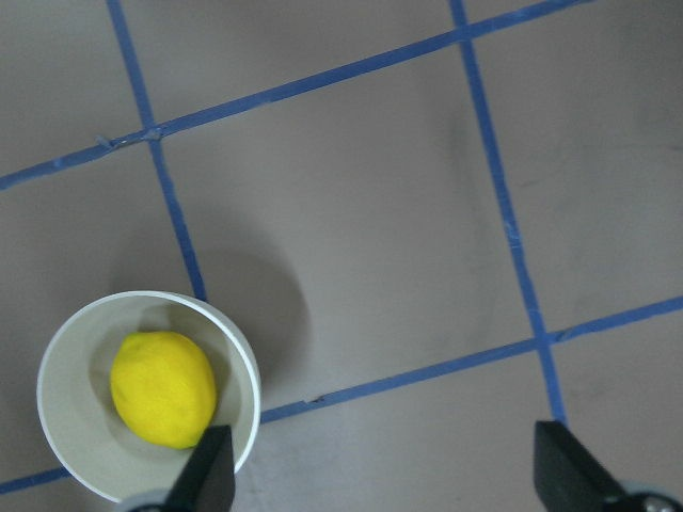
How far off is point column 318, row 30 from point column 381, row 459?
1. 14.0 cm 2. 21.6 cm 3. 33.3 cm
3.
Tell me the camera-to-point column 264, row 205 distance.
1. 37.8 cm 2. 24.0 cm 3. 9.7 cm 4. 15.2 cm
1.
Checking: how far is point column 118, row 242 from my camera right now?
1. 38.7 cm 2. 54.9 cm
1.
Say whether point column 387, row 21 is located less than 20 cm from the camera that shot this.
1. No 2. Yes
1.
